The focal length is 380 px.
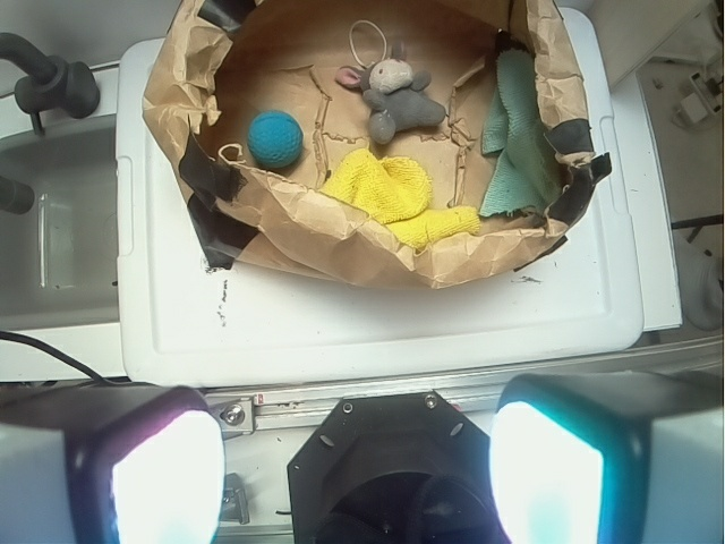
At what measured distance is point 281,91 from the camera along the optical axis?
0.933 ft

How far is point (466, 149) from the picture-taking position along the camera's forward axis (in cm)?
28.0

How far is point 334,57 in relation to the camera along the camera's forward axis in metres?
0.285

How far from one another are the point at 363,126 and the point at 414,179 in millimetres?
61

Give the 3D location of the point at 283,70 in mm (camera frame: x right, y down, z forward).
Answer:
(-47, -161, 285)

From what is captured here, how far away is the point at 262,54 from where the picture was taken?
0.923 ft

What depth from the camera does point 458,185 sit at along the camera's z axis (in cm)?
27.8

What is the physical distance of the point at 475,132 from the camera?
279 mm

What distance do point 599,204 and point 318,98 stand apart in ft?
0.802

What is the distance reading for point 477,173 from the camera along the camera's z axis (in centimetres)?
27.7

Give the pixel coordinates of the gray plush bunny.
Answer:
(397, 98)

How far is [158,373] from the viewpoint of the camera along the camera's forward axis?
0.935 ft

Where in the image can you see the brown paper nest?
(340, 232)

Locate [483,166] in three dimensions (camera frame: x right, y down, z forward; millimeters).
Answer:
(104, -84, 277)
